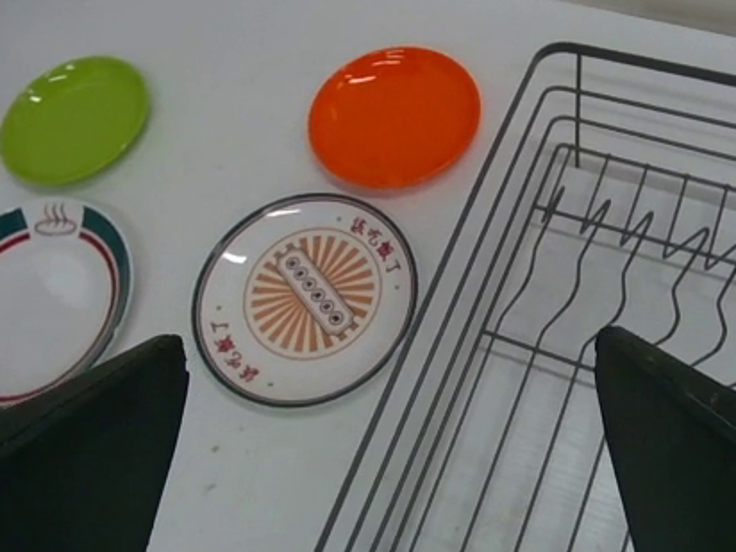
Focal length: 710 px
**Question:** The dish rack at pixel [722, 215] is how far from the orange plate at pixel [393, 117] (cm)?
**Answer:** 28.3 cm

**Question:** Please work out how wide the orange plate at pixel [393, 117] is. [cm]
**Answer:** 14.9 cm

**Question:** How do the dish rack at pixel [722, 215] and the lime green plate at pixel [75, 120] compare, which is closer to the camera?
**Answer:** the dish rack

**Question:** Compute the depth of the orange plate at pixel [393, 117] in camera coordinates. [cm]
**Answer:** 62.3 cm

